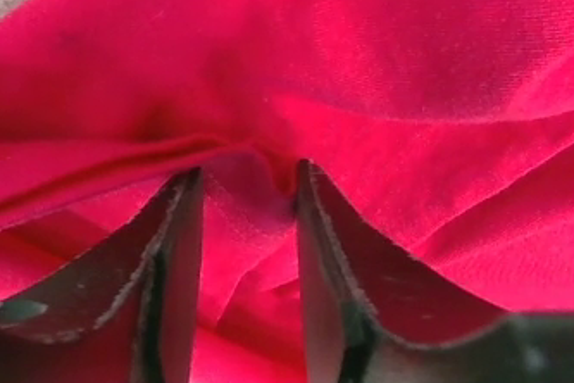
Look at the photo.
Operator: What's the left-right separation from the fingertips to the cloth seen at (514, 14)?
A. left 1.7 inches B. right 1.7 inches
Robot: B
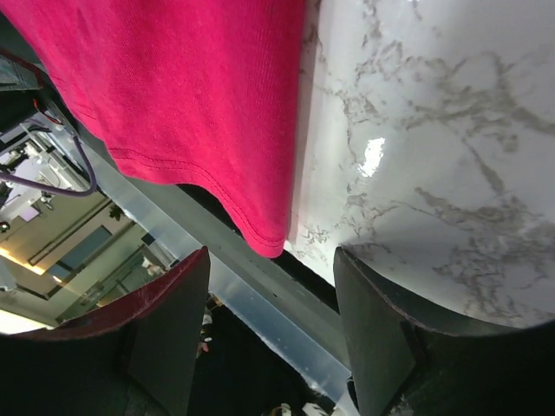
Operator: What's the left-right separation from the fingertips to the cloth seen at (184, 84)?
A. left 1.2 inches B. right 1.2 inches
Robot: A
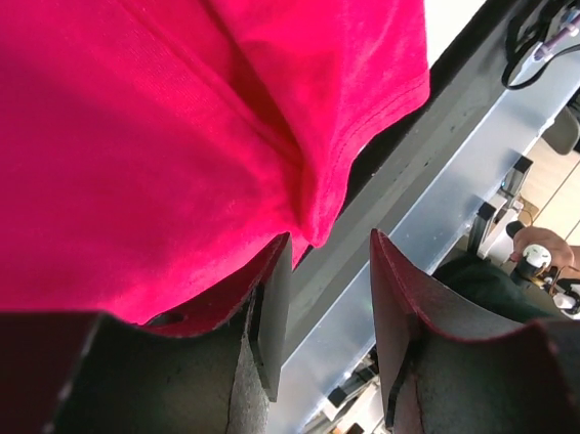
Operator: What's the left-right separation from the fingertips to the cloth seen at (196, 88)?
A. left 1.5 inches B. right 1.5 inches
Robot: A
